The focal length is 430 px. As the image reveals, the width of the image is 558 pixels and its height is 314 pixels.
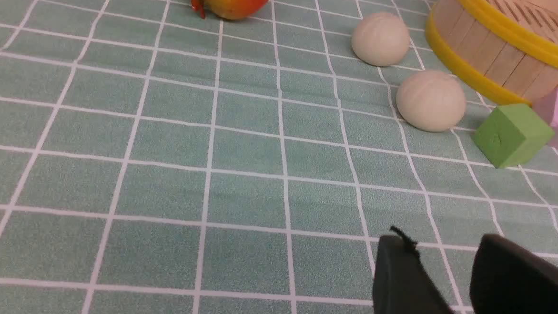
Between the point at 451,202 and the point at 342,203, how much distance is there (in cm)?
7.6

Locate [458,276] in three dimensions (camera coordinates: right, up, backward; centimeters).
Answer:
(9.8, -6.5, -23.6)

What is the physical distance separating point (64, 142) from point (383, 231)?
0.182 m

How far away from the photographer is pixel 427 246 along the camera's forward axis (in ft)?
0.805

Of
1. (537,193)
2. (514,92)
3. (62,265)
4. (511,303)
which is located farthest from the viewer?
(514,92)

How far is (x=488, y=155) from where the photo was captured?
0.318 m

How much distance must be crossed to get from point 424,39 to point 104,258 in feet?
1.195

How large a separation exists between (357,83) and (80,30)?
209 millimetres

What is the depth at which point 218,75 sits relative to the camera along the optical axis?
309 mm

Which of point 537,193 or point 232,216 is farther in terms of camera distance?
point 537,193

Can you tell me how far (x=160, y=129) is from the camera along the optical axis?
256mm

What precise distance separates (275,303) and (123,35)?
225 mm

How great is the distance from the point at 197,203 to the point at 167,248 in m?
0.031

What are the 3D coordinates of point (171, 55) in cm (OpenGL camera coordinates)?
(-7.8, 7.3, -31.1)

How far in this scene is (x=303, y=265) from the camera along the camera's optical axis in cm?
21.5

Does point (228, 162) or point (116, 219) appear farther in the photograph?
point (228, 162)

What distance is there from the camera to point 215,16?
1.198 feet

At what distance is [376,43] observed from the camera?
1.175ft

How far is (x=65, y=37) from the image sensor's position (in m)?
0.295

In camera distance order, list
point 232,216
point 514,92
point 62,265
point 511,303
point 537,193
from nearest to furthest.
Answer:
point 511,303
point 62,265
point 232,216
point 537,193
point 514,92

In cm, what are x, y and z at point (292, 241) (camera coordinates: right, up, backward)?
(0.7, -4.4, -22.4)

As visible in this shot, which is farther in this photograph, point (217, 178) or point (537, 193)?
point (537, 193)

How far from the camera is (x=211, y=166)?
0.808 feet
